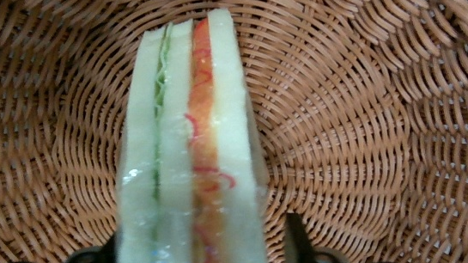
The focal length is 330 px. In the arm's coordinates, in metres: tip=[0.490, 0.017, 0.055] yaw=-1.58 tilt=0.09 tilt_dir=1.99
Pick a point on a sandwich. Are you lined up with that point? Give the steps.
Sandwich: at (192, 174)
Where the gripper would land: (217, 233)
Error right in the picture ≈ -0.002 m
Error up in the picture ≈ 0.043 m
Picture right, in the arm's axes = (cos(yaw), sin(yaw)) = (cos(-1.58), sin(-1.58)) = (-0.009, -1.000)
Picture up, in the arm's axes = (-sin(yaw), cos(yaw)) = (1.000, -0.009)
Move = error right × picture right + error up × picture up = -0.002 × (-0.009, -1.000) + 0.043 × (1.000, -0.009) = (0.043, 0.002) m
New position = tip + move = (0.490, 0.017) + (0.043, 0.002) = (0.533, 0.019) m
Distance to move = √(0.043² + 0.002²) = 0.043 m
Lined up (within 0.02 m)? 0.043 ≥ 0.02, so no
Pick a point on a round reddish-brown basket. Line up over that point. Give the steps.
Round reddish-brown basket: at (368, 113)
Where the gripper would land: (217, 233)
Error right in the picture ≈ 0.081 m
Error up in the picture ≈ 0.054 m
Picture right, in the arm's axes = (cos(yaw), sin(yaw)) = (cos(-1.58), sin(-1.58)) = (-0.009, -1.000)
Picture up, in the arm's axes = (-sin(yaw), cos(yaw)) = (1.000, -0.009)
Move = error right × picture right + error up × picture up = 0.081 × (-0.009, -1.000) + 0.054 × (1.000, -0.009) = (0.053, -0.081) m
New position = tip + move = (0.490, 0.017) + (0.053, -0.081) = (0.543, -0.064) m
Distance to move = √(0.053² + (-0.081)²) = 0.097 m
Lined up before the move (within 0.02 m)? 0.097 ≥ 0.02, so no
